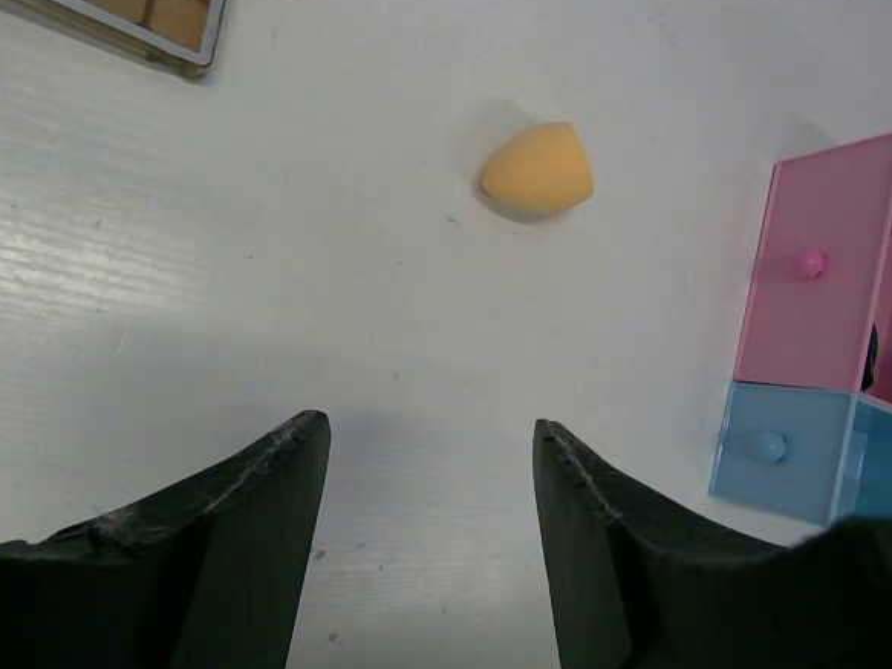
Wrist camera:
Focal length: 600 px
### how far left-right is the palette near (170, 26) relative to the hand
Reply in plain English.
The left-right offset of the palette near (170, 26) with respect to the end effector is 9.6 cm to the left.

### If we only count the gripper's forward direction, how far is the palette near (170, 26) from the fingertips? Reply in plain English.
The gripper's remaining advance to be level with the palette near (170, 26) is 14.5 cm.

